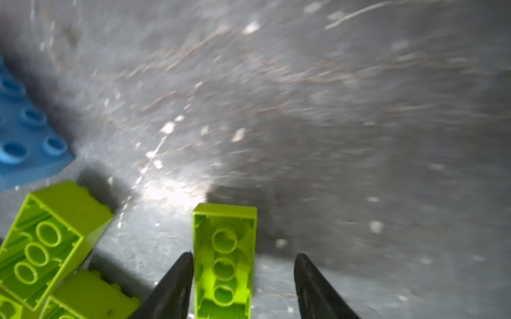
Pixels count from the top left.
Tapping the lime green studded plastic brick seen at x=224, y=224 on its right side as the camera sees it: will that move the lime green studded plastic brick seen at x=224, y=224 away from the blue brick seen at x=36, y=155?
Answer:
no
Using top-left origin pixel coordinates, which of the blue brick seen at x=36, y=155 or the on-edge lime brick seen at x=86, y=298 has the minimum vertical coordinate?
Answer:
the blue brick
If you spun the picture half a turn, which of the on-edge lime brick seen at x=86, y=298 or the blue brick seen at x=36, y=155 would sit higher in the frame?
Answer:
the on-edge lime brick
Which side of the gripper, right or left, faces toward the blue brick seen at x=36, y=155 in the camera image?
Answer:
left
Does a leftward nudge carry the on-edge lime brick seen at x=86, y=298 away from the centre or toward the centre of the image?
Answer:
away from the centre
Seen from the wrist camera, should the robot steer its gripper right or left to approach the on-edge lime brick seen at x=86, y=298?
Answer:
left
